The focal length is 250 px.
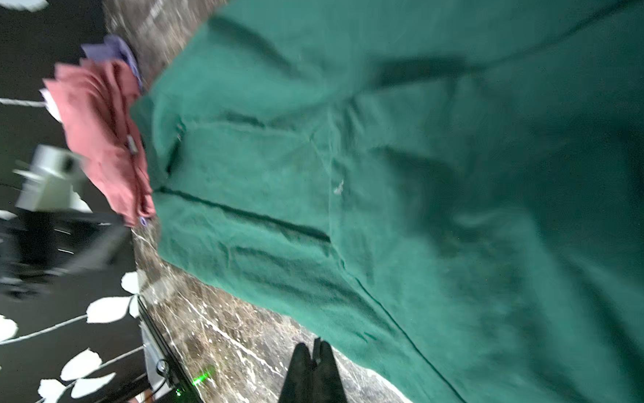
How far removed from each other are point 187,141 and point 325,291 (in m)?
0.25

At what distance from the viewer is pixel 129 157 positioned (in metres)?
0.41

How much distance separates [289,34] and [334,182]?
0.346 feet

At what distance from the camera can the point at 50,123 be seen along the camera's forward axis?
0.44 m

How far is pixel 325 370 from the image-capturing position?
0.244ft

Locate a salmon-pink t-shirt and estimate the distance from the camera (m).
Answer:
[102, 137], 0.387 m

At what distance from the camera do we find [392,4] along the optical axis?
13.6cm

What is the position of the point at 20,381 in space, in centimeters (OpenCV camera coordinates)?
(-72.2, 40.0, 53.8)

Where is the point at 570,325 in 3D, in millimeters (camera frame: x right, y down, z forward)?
(105, 49, 108)

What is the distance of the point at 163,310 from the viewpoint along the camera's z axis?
0.51 meters

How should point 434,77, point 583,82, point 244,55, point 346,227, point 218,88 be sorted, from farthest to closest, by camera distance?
point 218,88 → point 244,55 → point 346,227 → point 434,77 → point 583,82

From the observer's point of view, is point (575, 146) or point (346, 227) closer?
point (575, 146)

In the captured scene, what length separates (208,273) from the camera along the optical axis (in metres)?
0.28

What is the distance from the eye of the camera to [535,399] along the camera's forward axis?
114 mm

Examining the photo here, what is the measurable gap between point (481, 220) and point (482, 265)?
21mm

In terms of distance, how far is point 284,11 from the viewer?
0.584ft

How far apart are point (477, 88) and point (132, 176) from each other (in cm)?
50.3

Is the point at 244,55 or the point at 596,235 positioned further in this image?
the point at 244,55
